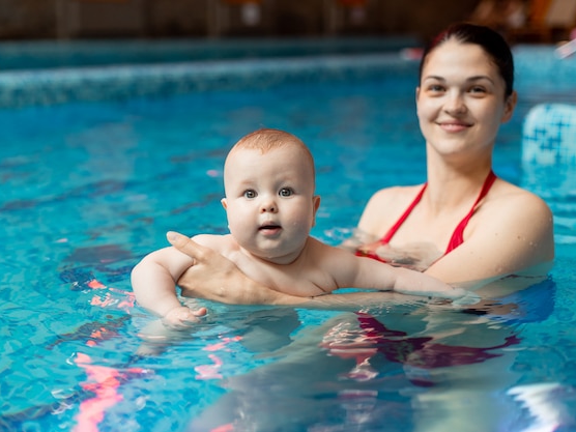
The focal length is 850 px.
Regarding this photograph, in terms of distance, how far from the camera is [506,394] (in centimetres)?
220

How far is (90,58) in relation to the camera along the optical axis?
14343 millimetres

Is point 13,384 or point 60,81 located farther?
point 60,81

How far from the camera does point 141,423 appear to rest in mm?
2100

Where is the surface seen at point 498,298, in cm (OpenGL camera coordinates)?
(72, -28, -291)

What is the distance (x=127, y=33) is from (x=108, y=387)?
57.0 feet

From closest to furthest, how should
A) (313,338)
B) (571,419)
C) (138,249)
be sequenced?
(571,419)
(313,338)
(138,249)

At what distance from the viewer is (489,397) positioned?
216 centimetres

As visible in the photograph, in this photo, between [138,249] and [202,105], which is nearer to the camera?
[138,249]

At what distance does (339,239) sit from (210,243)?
4.95 feet

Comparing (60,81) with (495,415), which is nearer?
(495,415)

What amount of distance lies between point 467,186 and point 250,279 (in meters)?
1.06

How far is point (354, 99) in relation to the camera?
420 inches

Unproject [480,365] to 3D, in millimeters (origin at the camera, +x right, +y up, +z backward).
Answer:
(529, -411, -2349)

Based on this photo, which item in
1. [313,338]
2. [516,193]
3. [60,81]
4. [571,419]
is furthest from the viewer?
[60,81]

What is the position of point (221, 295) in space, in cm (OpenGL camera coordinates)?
(-20, -24, -256)

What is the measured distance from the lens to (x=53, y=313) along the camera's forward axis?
2873mm

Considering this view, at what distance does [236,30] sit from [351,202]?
1613 cm

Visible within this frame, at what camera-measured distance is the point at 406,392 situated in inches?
86.2

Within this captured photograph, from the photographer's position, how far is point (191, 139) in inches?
291

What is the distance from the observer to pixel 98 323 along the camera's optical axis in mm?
2705

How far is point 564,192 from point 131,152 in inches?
131

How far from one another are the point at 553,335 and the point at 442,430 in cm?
80
